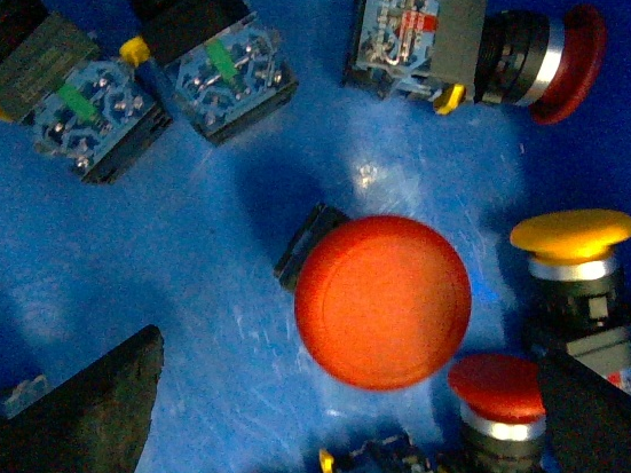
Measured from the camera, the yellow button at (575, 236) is 5.8 inches away.
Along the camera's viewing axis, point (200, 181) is 6.5 inches out.
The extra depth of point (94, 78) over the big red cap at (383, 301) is 1.5 inches.
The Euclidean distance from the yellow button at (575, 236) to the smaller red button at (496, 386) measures 2.2 inches.
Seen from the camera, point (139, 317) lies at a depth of 6.5 inches.
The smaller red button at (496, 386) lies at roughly 6.0 inches from the camera.
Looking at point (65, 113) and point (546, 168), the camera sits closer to point (65, 113).
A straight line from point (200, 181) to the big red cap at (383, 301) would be 3.8 inches long.
